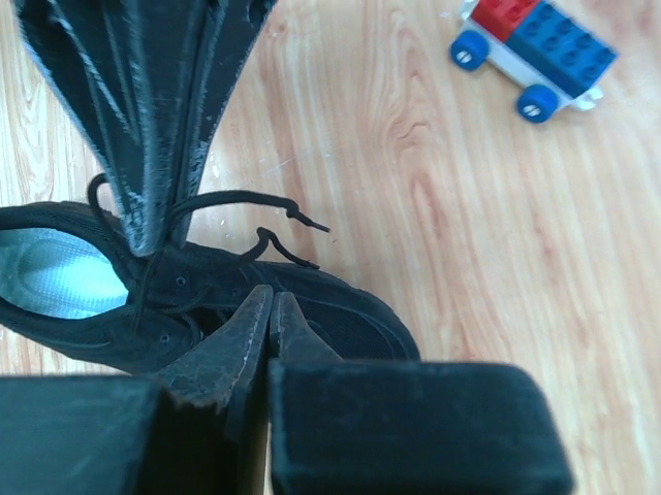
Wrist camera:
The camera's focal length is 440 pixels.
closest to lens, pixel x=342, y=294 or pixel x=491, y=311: pixel x=342, y=294
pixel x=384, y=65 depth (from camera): 34.7cm
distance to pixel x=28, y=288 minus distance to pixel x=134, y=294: 4.5cm
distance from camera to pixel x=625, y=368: 33.7cm
